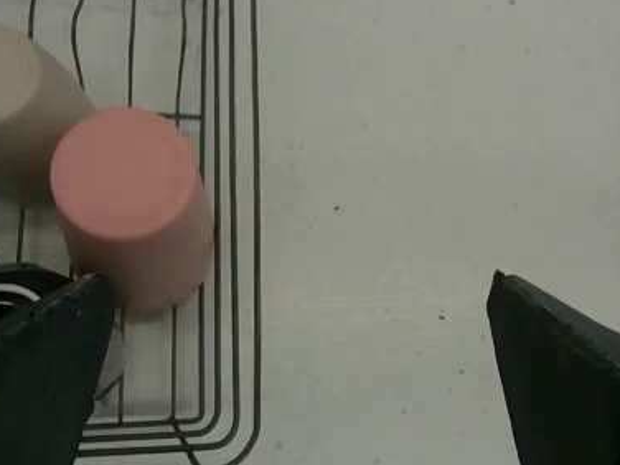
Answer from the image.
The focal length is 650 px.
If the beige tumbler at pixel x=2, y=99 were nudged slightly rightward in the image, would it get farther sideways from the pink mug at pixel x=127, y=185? no
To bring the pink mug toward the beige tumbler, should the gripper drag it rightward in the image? no
